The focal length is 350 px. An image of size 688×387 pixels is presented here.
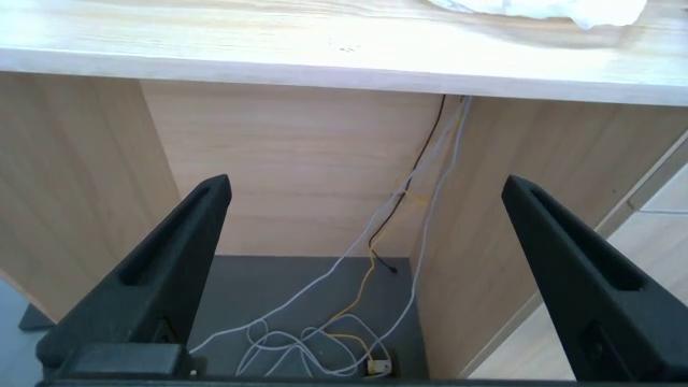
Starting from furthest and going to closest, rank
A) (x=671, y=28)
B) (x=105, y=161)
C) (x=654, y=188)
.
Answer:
(x=105, y=161)
(x=654, y=188)
(x=671, y=28)

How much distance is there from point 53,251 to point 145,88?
0.393 m

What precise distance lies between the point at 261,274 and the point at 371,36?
0.994m

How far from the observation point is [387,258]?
4.014 ft

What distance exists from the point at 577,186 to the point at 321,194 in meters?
0.652

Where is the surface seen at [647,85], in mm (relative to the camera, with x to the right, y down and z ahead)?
(263, -98, 303)

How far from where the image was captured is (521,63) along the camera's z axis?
300mm

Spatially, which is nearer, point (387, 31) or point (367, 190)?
point (387, 31)

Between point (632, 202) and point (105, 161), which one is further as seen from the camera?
point (105, 161)

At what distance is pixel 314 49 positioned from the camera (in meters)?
0.270

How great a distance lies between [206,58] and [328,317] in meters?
0.951

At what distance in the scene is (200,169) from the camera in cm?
93.1

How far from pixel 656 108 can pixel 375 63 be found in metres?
0.319

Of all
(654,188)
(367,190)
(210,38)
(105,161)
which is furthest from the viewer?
(367,190)

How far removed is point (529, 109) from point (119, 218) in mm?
776

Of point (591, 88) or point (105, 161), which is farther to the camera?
point (105, 161)

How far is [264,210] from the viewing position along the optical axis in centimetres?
105.2

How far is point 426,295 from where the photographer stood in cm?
106.5

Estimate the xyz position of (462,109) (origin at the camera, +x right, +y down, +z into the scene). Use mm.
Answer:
(268, -201, 788)

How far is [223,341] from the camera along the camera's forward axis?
3.377 ft

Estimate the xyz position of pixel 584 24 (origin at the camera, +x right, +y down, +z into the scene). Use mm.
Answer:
(209, -151, 303)

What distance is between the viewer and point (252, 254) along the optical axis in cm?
121.2

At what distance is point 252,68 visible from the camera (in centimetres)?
28.2
